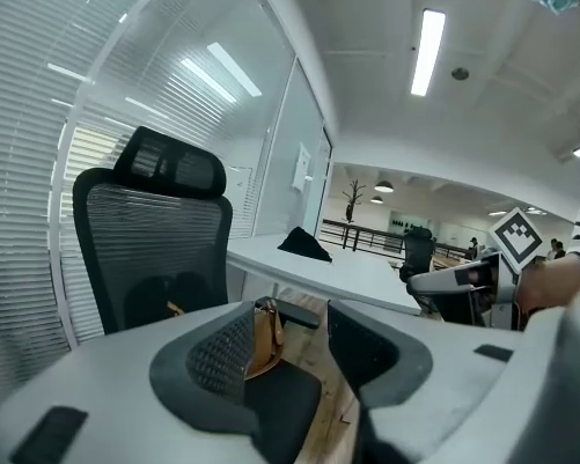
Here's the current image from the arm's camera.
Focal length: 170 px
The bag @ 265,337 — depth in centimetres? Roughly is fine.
50 centimetres
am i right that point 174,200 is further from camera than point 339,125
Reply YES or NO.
NO
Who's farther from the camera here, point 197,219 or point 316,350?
point 316,350
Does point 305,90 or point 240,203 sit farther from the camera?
point 305,90
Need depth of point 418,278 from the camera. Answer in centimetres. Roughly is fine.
20 centimetres
